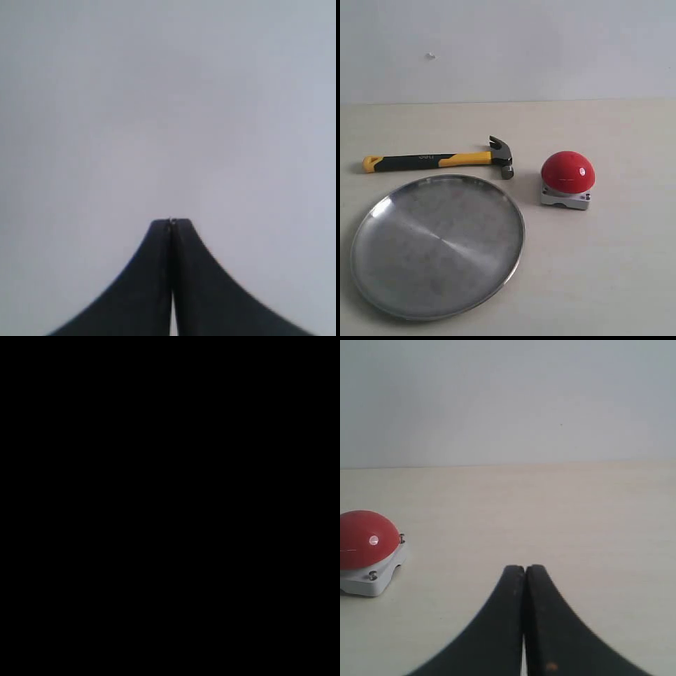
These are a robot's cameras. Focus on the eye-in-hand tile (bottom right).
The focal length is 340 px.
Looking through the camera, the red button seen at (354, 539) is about 38.1 cm away.
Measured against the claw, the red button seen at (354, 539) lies left.
